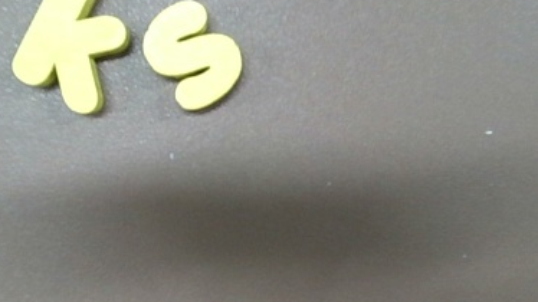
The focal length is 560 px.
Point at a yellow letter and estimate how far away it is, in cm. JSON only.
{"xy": [62, 42], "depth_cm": 13.3}
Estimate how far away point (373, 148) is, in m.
0.148
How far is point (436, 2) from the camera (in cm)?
14.4
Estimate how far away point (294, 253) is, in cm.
15.1
